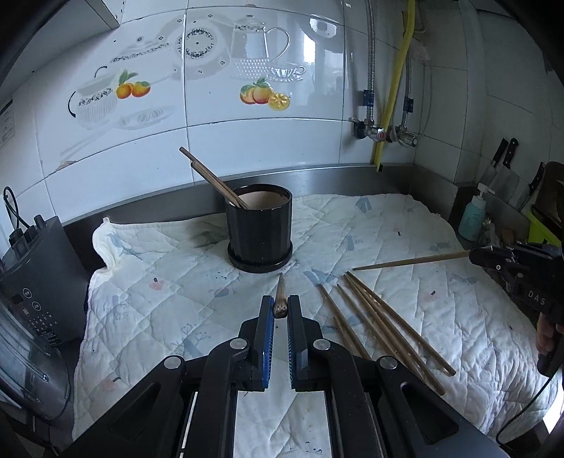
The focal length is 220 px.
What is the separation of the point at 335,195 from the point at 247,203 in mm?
221

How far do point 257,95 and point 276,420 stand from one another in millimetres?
478

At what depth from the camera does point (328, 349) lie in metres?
0.069

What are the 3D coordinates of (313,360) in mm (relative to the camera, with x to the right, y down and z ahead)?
(11, 41, 68)

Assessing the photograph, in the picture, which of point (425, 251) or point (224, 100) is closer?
point (224, 100)

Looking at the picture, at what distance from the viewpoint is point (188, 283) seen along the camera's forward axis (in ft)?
1.029

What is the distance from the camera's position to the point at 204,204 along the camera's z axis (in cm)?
38.0

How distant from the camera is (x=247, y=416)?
0.544ft

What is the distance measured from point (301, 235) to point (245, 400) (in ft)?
1.033

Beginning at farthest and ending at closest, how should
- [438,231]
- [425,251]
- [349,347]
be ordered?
[438,231] > [425,251] > [349,347]

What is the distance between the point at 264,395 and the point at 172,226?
318mm

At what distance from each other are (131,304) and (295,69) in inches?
19.93

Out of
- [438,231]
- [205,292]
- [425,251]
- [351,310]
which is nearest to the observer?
[351,310]

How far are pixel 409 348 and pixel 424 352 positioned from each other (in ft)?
0.087

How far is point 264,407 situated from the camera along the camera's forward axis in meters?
0.176

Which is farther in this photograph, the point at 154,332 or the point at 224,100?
the point at 224,100

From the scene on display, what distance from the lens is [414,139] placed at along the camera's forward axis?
0.420 m

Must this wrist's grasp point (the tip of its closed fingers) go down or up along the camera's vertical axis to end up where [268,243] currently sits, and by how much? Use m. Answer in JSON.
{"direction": "up", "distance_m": 0.037}

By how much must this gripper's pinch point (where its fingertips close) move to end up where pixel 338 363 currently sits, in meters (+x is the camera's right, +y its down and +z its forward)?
(0.019, 0.004, -0.068)

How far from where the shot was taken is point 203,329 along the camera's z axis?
25.0 cm

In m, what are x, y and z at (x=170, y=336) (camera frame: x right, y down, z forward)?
(-0.145, 0.119, 0.235)

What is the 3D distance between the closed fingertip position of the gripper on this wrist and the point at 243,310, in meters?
0.168

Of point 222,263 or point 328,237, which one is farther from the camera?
point 328,237

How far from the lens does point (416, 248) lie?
0.392 meters

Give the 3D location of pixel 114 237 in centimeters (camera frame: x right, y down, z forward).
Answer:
(-31.0, -1.4, 31.1)

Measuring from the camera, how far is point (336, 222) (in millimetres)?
463

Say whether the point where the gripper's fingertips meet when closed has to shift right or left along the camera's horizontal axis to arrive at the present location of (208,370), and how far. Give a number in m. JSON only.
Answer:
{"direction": "left", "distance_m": 0.023}
